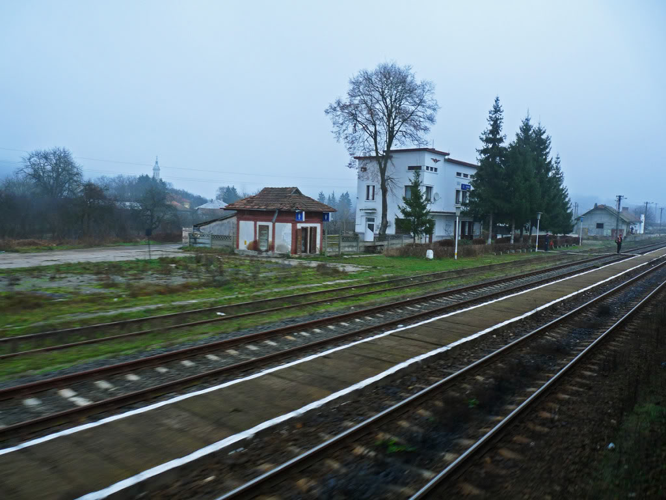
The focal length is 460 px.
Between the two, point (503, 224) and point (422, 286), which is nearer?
point (422, 286)

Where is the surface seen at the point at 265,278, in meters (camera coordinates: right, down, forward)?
(-3.01, 1.25, 20.38)

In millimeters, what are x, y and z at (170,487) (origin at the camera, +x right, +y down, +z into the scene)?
(-1574, 2305, 4461)

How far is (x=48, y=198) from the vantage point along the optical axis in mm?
48906

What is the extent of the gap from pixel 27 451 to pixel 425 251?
96.7 feet

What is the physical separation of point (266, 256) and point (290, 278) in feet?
35.3

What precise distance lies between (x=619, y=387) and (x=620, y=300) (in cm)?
1049

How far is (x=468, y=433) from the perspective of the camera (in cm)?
580

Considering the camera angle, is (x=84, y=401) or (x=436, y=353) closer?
(x=84, y=401)

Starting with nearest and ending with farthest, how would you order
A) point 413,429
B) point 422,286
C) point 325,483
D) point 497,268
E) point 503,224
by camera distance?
point 325,483
point 413,429
point 422,286
point 497,268
point 503,224

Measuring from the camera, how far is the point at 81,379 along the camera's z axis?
7.33 metres

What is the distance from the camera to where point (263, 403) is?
6.50 m

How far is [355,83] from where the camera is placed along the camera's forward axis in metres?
43.1

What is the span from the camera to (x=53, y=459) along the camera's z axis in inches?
191

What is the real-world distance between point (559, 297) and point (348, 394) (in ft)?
40.9

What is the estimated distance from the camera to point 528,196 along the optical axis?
4175 centimetres

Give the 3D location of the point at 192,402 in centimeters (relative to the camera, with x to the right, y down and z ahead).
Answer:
(-200, 215, 652)

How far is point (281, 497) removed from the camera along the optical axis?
4.34m

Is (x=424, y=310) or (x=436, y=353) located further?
(x=424, y=310)

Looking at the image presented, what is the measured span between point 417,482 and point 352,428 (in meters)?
1.08

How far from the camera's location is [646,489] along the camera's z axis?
457 centimetres

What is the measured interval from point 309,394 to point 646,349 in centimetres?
779

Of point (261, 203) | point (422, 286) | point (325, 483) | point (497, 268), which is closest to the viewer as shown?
point (325, 483)
